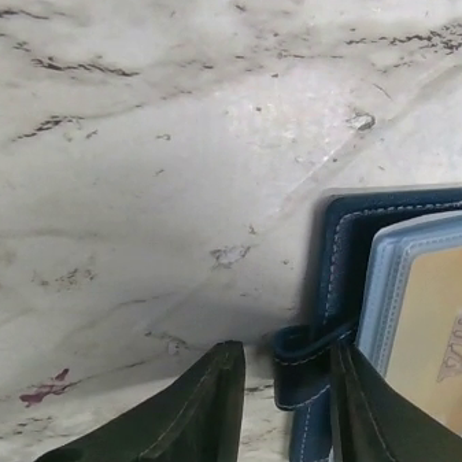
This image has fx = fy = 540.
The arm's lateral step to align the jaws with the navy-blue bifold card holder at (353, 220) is 0.7 in to the right.
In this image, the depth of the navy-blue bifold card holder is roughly 5.3 in.
